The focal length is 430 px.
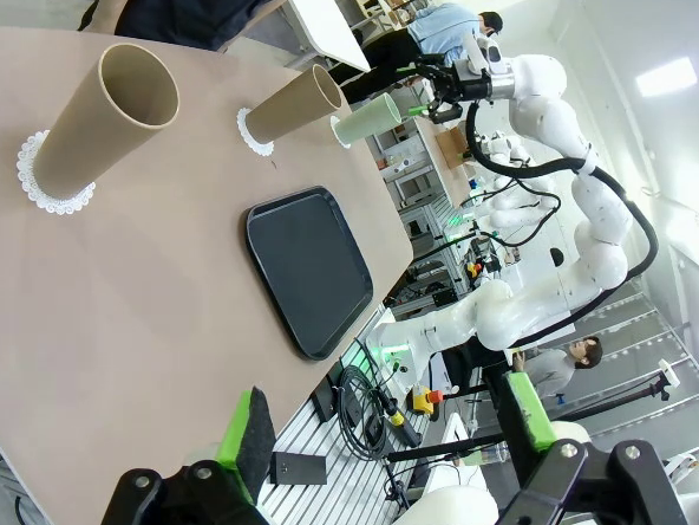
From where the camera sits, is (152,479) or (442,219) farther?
(442,219)

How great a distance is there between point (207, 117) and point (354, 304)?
17.59 inches

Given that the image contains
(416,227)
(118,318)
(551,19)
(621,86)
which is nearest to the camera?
(118,318)

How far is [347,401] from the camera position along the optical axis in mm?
947

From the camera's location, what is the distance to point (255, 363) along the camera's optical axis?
545mm

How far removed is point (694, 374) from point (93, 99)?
14.684 ft

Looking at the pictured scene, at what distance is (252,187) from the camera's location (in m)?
0.68

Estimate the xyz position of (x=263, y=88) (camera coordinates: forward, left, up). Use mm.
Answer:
(817, 177, 357)

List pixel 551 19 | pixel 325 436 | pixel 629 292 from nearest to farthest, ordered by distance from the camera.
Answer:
pixel 325 436 < pixel 551 19 < pixel 629 292

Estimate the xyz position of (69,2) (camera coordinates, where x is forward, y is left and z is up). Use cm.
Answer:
(128.1, 118.9, 108.8)

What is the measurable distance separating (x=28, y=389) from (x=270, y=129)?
1.841ft

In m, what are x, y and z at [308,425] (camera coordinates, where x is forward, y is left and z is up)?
(0.823, 0.083, -0.329)

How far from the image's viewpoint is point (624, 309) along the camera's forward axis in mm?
4456

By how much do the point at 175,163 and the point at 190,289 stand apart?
0.17 metres

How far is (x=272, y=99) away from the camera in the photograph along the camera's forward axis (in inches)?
26.97

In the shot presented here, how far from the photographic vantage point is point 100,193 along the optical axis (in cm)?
41.2

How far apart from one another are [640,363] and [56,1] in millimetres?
5209

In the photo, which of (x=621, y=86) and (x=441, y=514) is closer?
(x=441, y=514)

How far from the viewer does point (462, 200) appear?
2715 mm

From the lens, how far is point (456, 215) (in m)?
2.70

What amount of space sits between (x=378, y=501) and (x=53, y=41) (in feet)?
3.58

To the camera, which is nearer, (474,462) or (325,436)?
(325,436)

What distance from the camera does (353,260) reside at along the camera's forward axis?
0.90m
